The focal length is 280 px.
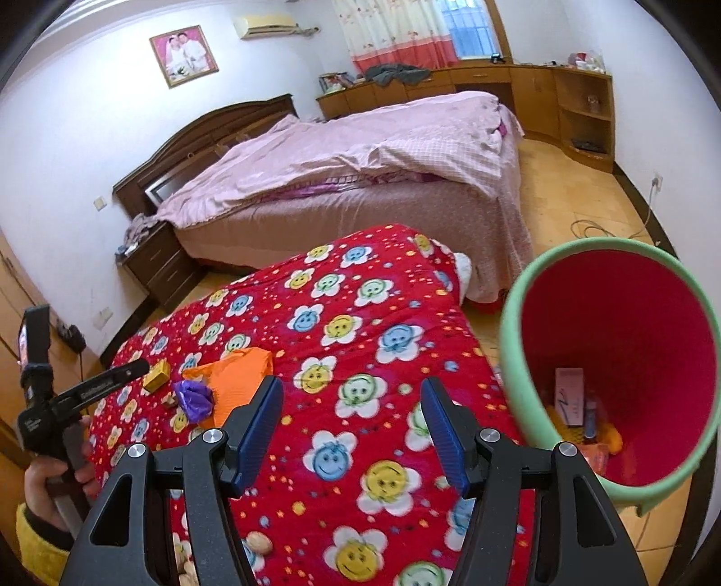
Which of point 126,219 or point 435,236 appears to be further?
point 126,219

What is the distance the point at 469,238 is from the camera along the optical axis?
0.657 meters

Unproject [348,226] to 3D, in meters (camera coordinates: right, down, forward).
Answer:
(-0.020, -0.255, 0.840)

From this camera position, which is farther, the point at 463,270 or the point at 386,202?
the point at 386,202

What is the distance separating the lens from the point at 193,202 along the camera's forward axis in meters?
1.450

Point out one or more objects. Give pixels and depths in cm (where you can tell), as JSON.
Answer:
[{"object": "purple wrapper", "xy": [193, 397], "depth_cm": 18.9}, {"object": "green-rimmed red bin", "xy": [622, 360]}, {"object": "pink carton", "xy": [568, 397], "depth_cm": 29.9}]

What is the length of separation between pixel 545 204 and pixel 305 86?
9.923 ft

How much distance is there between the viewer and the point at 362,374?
0.693 feet

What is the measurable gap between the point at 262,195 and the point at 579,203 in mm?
1666

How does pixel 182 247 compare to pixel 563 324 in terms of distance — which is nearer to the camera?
pixel 563 324

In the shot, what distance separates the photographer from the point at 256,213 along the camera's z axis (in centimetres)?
102.8

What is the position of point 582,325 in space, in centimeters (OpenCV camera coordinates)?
(28.1, 2.1, 25.8)

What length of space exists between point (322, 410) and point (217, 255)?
4.919 ft

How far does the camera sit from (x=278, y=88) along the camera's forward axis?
227.9cm

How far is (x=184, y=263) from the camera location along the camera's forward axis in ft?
5.393

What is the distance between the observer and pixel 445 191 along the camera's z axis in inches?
24.54

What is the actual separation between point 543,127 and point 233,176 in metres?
2.682

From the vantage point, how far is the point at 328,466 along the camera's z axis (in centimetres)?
16.7
